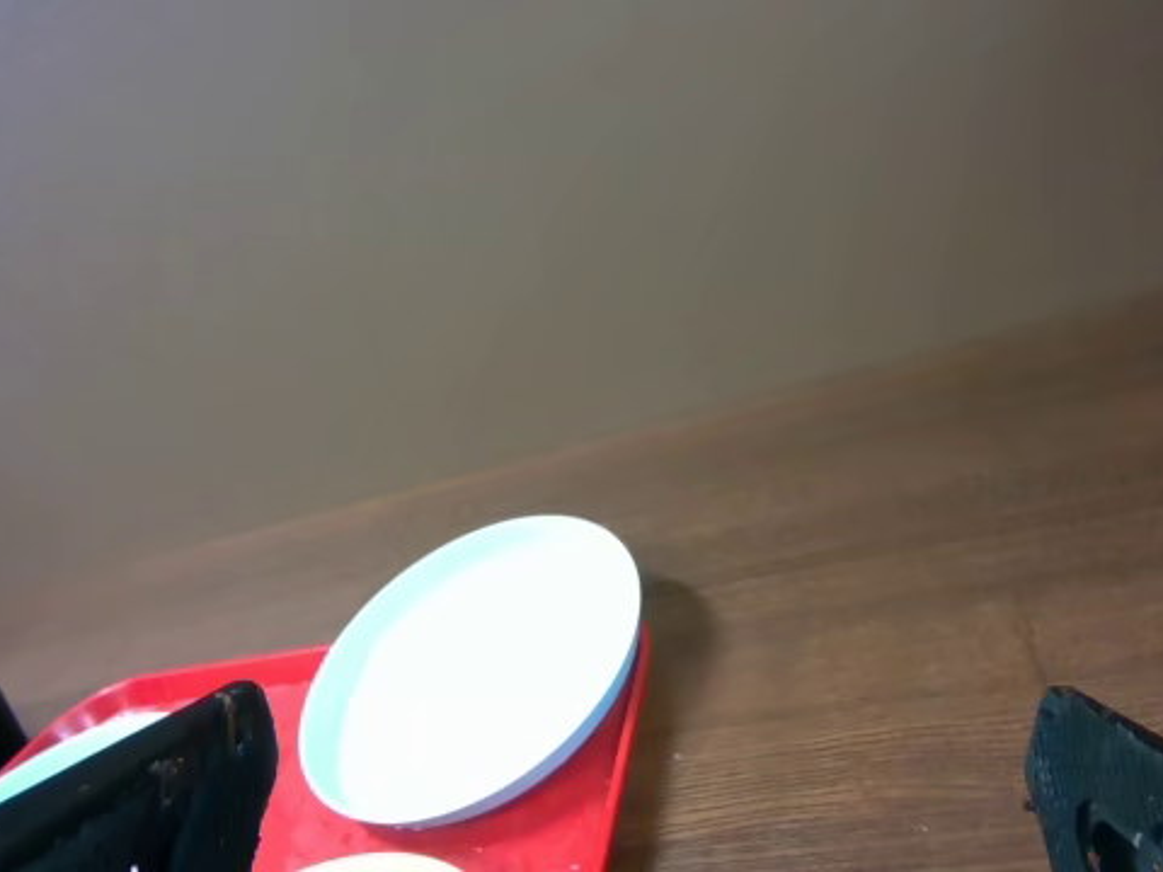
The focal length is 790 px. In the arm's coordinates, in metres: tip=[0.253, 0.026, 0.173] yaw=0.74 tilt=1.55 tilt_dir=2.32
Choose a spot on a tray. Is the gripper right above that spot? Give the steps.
Tray: at (589, 827)
Spot straight below the gripper: below the image
Error right in the image ≈ -0.086 m
Error up in the image ≈ 0.140 m
Image right, in the arm's axes = (cos(yaw), sin(yaw)) = (cos(0.74), sin(0.74)) = (0.738, 0.674)
Image up, in the arm's axes = (-sin(yaw), cos(yaw)) = (-0.674, 0.738)
Move = error right × image right + error up × image up = -0.086 × (0.738, 0.674) + 0.140 × (-0.674, 0.738) = (-0.158, 0.045) m
Target = tip + move = (0.253, 0.026) + (-0.158, 0.045) = (0.095, 0.071) m
Length of the move = √((-0.158)² + 0.045²) = 0.164 m
Lined up (within 0.02 m)? 0.164 ≥ 0.02, so no
